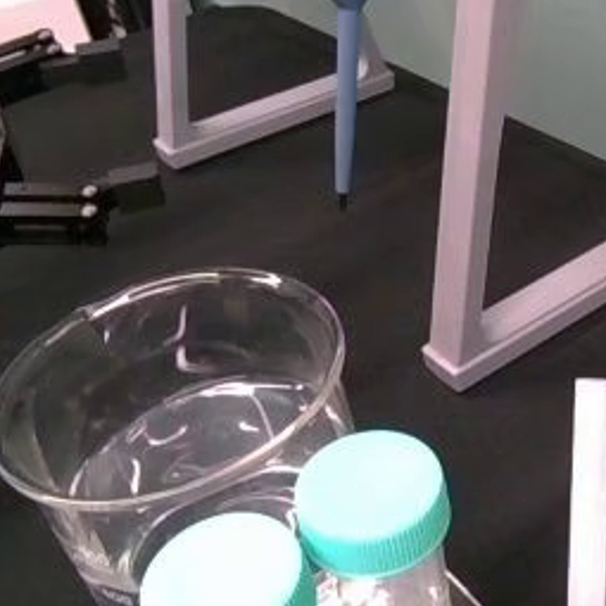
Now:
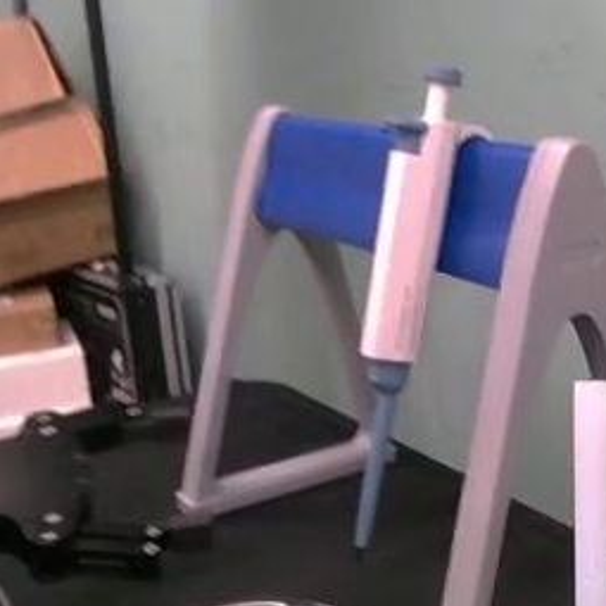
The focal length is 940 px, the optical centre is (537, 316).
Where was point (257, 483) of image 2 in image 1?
[242, 123]
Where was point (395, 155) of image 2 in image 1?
out of view
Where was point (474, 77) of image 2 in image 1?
out of view
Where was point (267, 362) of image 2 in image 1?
out of view
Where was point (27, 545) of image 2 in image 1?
out of view
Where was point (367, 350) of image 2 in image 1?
out of view
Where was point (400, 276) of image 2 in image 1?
out of view
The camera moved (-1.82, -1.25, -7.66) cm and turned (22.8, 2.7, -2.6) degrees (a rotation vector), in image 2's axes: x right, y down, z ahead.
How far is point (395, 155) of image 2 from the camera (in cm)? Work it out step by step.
Match in image 1: out of view, so can't triangulate
Estimated depth ≈ 45.1 cm
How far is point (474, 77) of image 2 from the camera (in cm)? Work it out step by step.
Match in image 1: out of view, so can't triangulate
Estimated depth ≈ 100.5 cm
